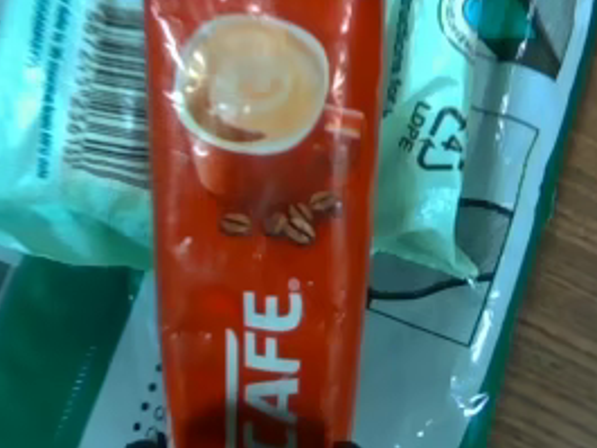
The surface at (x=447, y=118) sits 10 cm from the camera.
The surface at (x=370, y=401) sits 13 cm from the camera.
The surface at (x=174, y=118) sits 9 cm from the camera.
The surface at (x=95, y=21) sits 9 cm from the camera.
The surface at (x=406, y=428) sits 13 cm from the camera.
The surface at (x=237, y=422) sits 10 cm from the camera.
